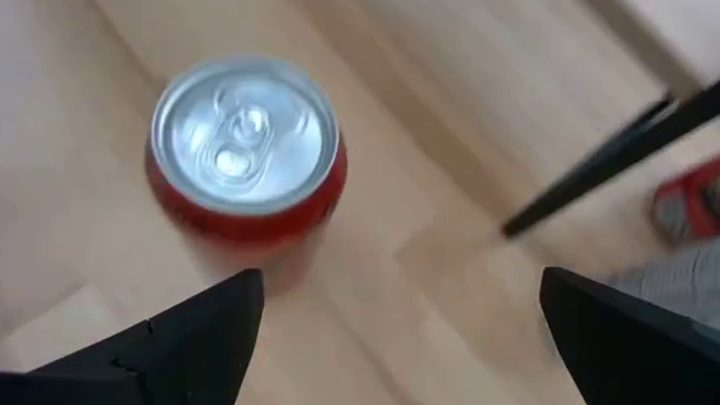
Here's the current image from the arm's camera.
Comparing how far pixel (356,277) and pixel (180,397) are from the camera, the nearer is pixel (180,397).
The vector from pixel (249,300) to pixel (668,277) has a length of 18.6 cm.
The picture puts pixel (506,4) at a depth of 35.9 cm.
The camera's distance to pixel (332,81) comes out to 29.1 cm.
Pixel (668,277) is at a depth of 18.2 cm.
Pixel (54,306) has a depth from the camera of 20.6 cm.
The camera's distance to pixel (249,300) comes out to 9.5 cm.
